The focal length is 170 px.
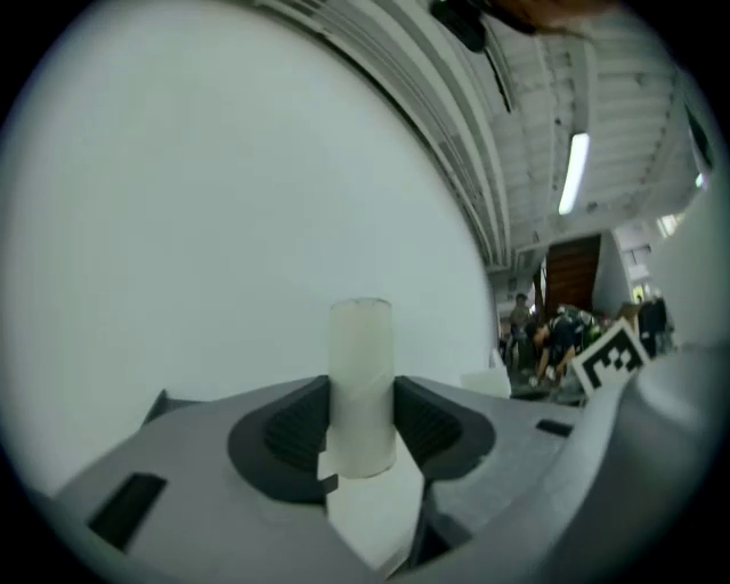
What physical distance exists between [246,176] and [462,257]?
130.3 centimetres

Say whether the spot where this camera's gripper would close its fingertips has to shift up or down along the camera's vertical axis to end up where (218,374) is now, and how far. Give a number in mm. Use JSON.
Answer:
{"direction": "down", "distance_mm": 31}

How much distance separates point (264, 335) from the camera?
0.17m

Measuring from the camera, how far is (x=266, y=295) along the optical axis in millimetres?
185

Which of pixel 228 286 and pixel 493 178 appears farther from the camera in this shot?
pixel 493 178

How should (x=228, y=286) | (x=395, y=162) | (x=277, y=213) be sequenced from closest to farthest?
(x=228, y=286)
(x=277, y=213)
(x=395, y=162)

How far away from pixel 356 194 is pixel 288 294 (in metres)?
0.27

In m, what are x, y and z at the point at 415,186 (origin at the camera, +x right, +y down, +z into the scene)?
(0.215, -0.458, 0.669)

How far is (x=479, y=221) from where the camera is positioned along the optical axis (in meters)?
1.77

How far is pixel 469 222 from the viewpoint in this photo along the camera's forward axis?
208.0 centimetres

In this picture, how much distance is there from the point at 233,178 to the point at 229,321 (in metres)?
0.18

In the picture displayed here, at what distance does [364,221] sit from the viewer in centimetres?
34.8

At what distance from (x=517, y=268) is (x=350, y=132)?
451.2 cm

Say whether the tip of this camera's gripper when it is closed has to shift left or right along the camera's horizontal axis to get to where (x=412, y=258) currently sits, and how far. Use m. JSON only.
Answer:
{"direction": "right", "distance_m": 0.125}

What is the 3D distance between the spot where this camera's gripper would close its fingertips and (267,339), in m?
0.14

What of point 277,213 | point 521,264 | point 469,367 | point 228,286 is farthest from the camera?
point 521,264

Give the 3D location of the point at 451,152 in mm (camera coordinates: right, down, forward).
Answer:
(714, -1175, 1130)

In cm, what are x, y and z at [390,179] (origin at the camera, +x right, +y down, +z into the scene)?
(7.7, -35.9, 49.3)

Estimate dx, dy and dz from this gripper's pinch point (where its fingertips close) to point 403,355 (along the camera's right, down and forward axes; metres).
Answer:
(0.075, 0.094, 0.261)

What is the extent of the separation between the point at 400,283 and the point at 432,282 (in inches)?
8.83

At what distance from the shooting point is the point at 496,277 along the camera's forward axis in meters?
3.99

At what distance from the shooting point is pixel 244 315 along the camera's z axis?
16.3cm

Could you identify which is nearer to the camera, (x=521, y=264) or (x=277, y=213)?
(x=277, y=213)

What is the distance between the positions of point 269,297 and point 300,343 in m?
0.07

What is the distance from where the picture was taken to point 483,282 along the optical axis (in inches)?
82.66

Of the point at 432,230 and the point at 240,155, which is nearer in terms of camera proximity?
the point at 240,155

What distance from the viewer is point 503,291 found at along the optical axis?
4.50 metres
